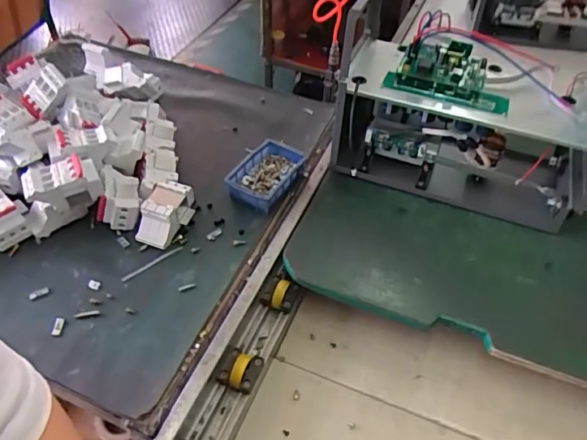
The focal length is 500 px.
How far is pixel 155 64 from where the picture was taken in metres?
1.176

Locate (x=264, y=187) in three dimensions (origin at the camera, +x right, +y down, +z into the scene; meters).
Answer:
(-0.053, -0.060, 0.921)

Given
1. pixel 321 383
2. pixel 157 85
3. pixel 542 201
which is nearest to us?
pixel 321 383

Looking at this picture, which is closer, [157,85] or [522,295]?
[522,295]

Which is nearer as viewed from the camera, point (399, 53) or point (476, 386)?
point (476, 386)

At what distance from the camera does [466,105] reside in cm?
81.5

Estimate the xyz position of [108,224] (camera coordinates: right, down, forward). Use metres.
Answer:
(-0.314, 0.007, 0.858)

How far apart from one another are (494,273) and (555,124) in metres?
0.279

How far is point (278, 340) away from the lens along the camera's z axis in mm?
815

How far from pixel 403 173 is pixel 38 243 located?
2.134 feet

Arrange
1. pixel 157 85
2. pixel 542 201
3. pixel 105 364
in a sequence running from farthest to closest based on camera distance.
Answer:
1. pixel 157 85
2. pixel 542 201
3. pixel 105 364

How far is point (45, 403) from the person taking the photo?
34.2cm

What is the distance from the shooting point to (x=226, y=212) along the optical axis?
90.8cm

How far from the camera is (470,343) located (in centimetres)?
79.1

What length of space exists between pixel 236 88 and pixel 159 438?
0.760 metres

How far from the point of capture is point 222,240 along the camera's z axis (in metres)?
0.869

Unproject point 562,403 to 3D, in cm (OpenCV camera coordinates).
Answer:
(39.3, 26.7, 74.4)

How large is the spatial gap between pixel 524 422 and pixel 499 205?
1.184 feet

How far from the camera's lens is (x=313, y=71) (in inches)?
81.69

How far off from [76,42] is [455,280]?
1.054 metres

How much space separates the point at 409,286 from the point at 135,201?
18.45 inches

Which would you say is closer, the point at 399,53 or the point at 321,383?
the point at 321,383

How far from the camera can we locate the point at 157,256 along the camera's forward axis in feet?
2.726
